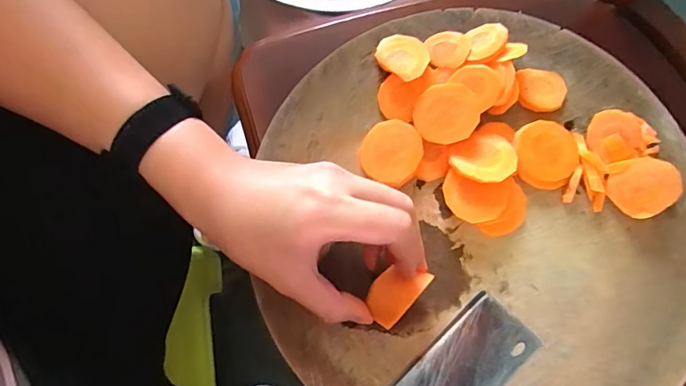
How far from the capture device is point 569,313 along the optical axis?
327mm

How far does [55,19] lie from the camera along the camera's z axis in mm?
275

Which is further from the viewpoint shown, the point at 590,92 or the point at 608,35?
the point at 608,35

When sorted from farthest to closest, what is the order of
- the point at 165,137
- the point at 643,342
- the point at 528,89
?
the point at 528,89 > the point at 643,342 > the point at 165,137

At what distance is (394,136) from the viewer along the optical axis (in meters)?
0.34

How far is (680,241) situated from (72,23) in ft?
1.45

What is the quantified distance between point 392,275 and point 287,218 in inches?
3.30

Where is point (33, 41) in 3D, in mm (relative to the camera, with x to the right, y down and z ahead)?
(-187, -92, 276)

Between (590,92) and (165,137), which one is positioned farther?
(590,92)

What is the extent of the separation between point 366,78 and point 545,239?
7.27 inches

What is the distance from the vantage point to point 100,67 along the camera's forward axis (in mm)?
298

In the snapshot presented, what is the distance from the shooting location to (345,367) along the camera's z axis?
1.032 feet

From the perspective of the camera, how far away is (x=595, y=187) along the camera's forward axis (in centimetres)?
33.7

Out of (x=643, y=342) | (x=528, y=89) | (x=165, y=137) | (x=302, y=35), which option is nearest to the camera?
(x=165, y=137)

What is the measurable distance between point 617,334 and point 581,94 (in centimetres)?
18.5

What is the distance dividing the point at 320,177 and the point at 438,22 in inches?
7.90

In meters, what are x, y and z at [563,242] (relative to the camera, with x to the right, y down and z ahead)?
(0.165, 0.037, 0.341)

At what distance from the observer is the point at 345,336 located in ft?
1.05

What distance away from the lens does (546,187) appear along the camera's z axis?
34.4 cm

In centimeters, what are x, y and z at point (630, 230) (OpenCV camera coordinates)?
(21.4, 2.8, 34.1)

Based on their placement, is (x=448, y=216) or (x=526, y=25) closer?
(x=448, y=216)

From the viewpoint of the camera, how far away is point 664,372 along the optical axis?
315 mm

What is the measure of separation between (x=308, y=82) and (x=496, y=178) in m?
0.16
